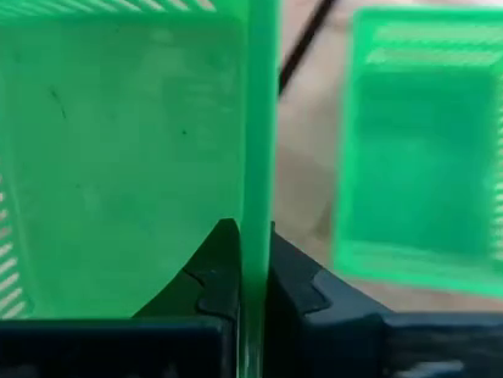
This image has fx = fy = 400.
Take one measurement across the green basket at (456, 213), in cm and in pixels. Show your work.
Actual size ≈ 15.1 cm
Opposite edges: (451, 289), (463, 10)
Apparent size = √((463 - 451)² + (289 - 10)²) = 279 px
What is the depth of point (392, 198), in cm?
26.4
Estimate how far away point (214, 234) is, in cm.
9.4
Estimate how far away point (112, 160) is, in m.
0.156
